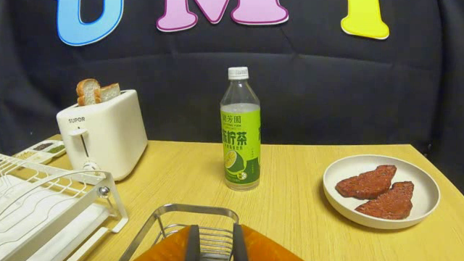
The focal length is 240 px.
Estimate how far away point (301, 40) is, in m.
0.53
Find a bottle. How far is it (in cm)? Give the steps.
Location: (240, 128)
Endpoints: (221, 128), (260, 128)
Size in the image = 260 - 221 = 39 px
Real size ≈ 5.7 cm
Depth = focal length · real size / size in the image = 240 · 5.7 / 39 = 35.1 cm
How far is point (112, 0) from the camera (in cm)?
54.4
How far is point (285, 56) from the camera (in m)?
0.55
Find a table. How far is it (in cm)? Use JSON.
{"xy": [367, 260], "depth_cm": 18.9}
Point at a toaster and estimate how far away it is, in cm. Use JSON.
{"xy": [104, 135], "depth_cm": 36.8}
